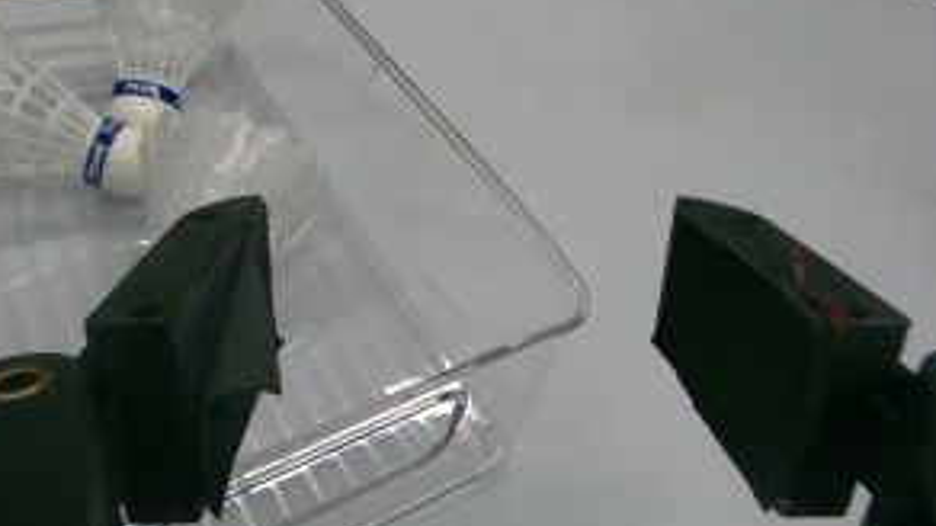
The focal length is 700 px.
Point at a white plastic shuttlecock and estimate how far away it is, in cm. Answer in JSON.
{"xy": [222, 155], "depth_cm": 21.3}
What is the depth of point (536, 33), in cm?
39.6
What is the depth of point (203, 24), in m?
0.271
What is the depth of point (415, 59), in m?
0.358
